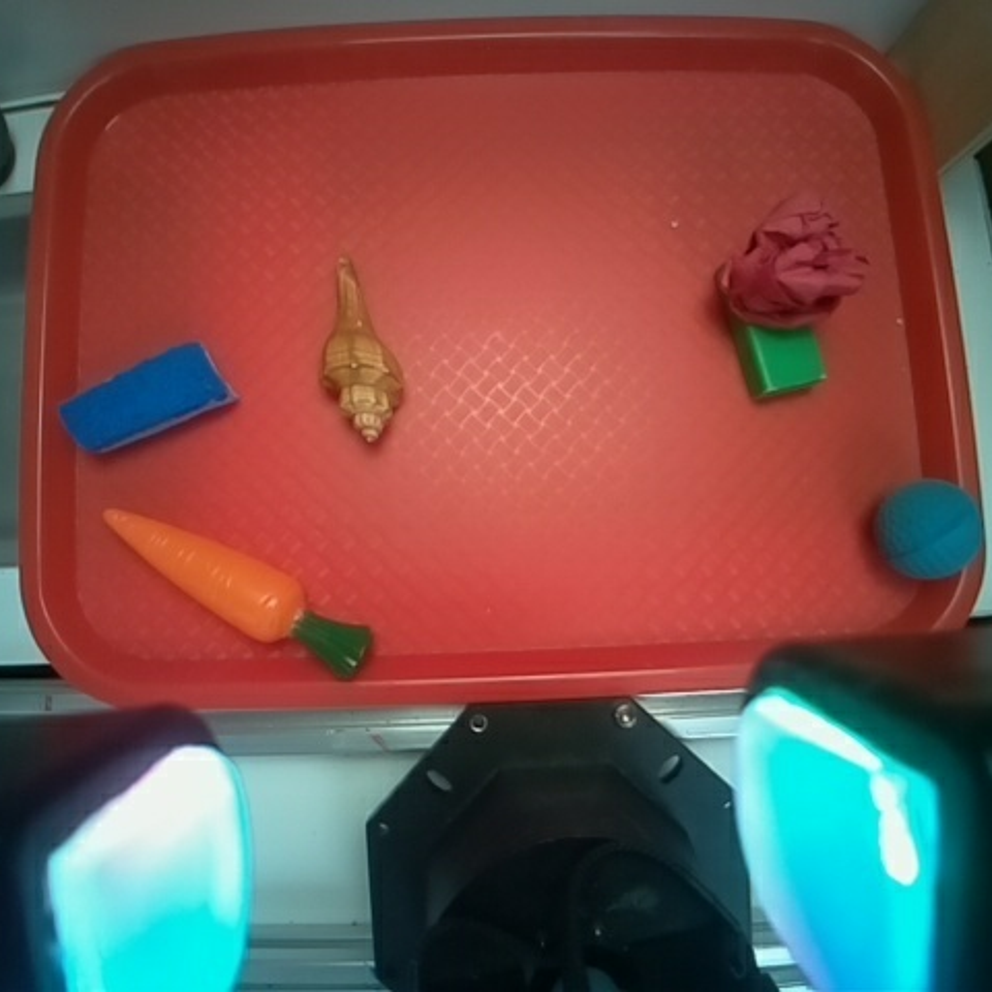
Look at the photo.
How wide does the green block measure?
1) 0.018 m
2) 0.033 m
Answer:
2) 0.033 m
